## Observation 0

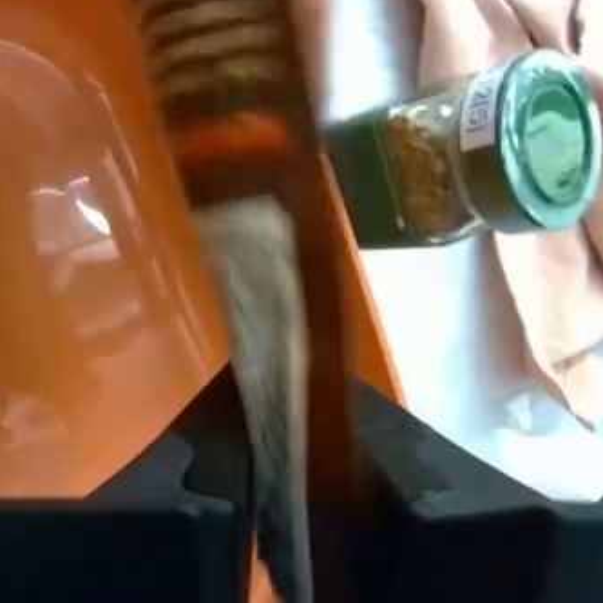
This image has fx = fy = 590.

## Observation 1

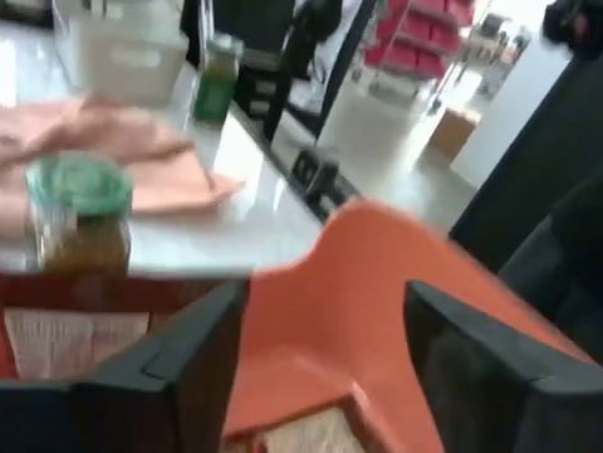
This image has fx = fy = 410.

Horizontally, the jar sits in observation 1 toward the left.
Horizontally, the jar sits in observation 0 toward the right.
